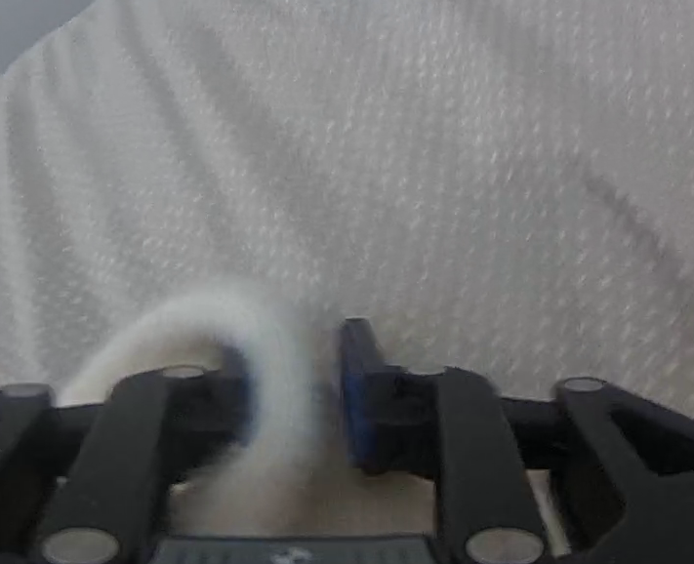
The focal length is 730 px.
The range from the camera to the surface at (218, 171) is 21.1 cm.
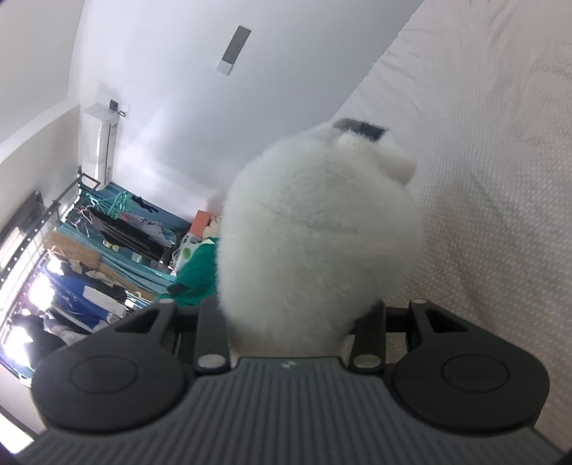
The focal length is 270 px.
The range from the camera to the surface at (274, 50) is 132.7 cm.
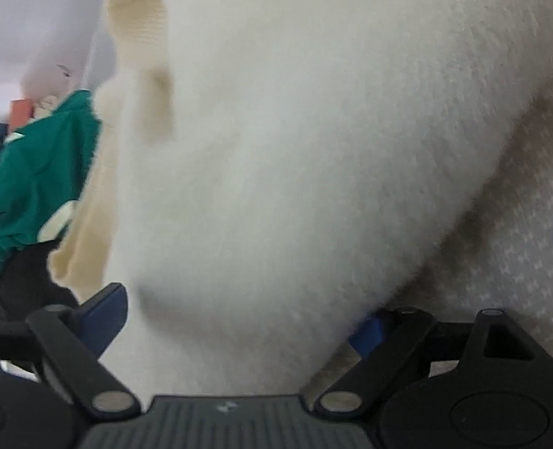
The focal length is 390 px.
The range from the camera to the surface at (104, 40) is 64.9 cm.
